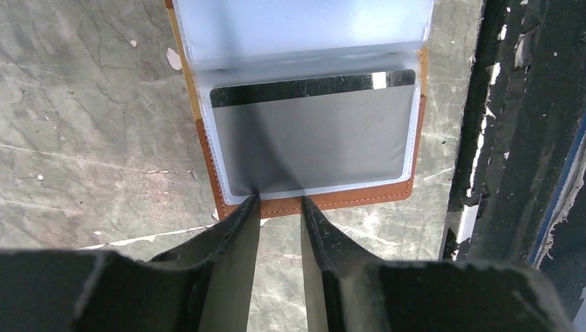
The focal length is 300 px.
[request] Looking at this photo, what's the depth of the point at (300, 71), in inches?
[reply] 4.7
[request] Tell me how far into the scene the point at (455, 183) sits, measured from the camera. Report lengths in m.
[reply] 0.173
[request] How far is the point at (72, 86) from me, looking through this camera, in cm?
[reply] 11.8
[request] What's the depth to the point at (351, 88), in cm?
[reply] 12.4
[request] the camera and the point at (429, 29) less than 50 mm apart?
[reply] no
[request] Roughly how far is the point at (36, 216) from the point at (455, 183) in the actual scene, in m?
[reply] 0.219
